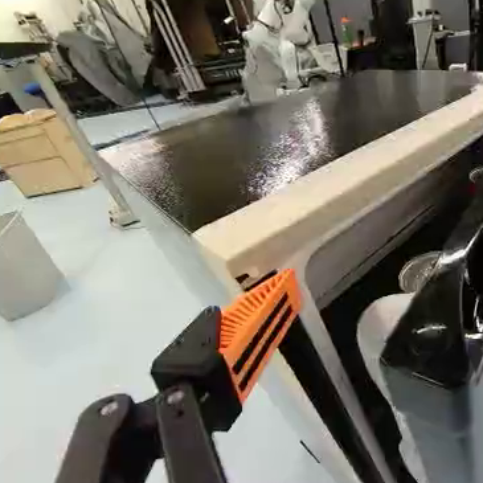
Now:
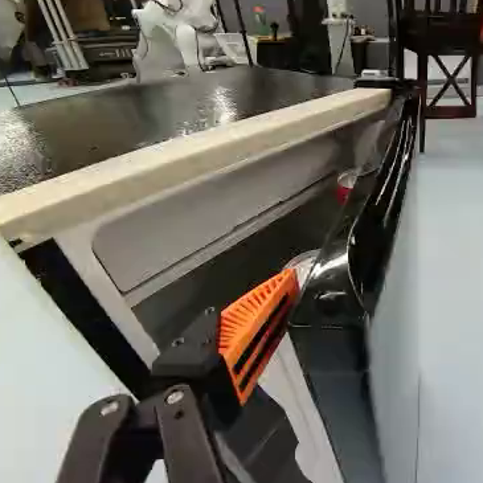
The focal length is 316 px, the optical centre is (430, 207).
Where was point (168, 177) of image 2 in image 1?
[367, 196]
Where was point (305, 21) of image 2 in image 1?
[387, 25]
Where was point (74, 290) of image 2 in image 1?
hidden
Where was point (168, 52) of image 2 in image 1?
[271, 68]
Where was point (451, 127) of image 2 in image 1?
out of view
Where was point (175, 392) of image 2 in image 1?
on the gripper
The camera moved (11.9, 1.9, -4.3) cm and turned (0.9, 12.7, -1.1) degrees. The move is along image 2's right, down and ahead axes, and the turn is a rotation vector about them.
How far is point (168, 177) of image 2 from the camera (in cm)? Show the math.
In image 1: (367, 196)
Lens distortion: small
Corrected for the turn = (367, 196) rotated by (-0.9, -12.7, 1.1) degrees = (290, 198)
Shift in x = 290 - 168 = 122 px
Pixels from centre = 290 - 430 = -140 px
Depth = (focal length * move right - pixels from centre * move ahead) / shift = (316 * 11.9 - (-140) * (-4.3)) / 122 = (3760.4 - 602) / 122 = 3158.4 / 122 = 25.9 cm
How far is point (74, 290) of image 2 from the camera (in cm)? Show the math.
In image 1: hidden, so can't triangulate
Depth by eye ≈ 23.1 cm
